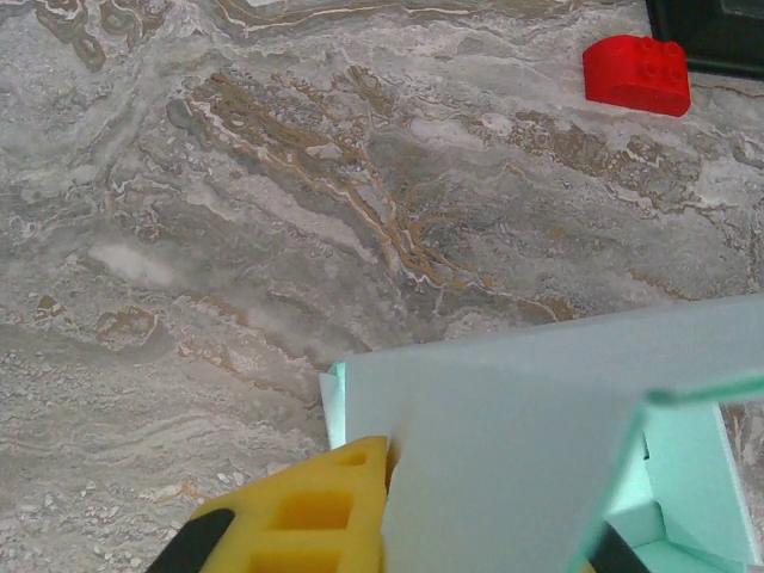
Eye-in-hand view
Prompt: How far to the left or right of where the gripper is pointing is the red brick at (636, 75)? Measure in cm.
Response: The TCP must translate sideways to align with the red brick at (636, 75), by 13.1 centimetres right.

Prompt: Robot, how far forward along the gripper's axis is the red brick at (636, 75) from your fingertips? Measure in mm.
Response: The gripper's remaining advance to be level with the red brick at (636, 75) is 209 millimetres.

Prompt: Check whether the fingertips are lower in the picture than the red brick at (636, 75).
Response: Yes.

